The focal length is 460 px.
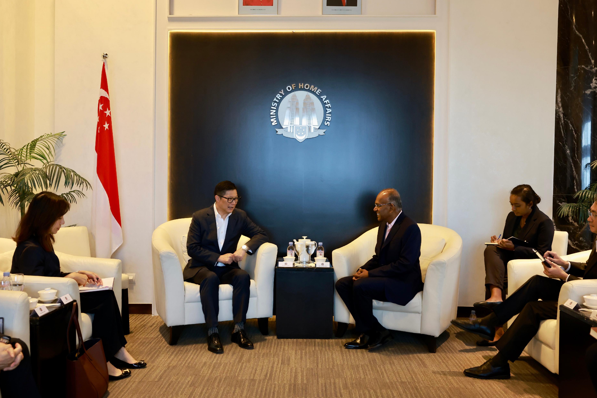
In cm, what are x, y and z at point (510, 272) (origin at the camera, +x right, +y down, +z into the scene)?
(170, 60, 375)

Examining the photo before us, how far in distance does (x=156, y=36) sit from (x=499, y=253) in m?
4.07

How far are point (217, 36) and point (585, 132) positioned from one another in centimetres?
401

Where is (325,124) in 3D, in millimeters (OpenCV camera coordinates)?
(287, -788, 4893)

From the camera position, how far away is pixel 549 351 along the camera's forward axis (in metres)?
3.12

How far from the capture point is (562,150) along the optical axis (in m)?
4.92

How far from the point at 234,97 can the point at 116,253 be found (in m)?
2.09

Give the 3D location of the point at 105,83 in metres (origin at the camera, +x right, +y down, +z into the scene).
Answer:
(-1.97, -1.18, 4.68)

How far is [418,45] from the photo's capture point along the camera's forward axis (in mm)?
4842

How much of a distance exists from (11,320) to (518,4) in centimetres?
517

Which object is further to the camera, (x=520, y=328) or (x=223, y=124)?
(x=223, y=124)

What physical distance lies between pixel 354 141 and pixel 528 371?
8.58ft

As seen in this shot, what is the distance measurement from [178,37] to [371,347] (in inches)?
143

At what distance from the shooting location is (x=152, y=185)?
488cm

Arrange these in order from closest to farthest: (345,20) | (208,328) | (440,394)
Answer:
(440,394), (208,328), (345,20)

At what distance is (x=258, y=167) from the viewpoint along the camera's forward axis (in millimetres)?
4906

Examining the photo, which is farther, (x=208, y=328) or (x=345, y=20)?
(x=345, y=20)

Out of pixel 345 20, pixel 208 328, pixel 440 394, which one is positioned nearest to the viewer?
pixel 440 394

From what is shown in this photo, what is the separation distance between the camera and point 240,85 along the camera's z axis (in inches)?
193

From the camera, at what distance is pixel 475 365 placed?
11.7ft

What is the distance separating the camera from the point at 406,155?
4.88 meters

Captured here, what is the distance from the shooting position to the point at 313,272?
13.5 ft

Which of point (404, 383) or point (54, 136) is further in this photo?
point (54, 136)
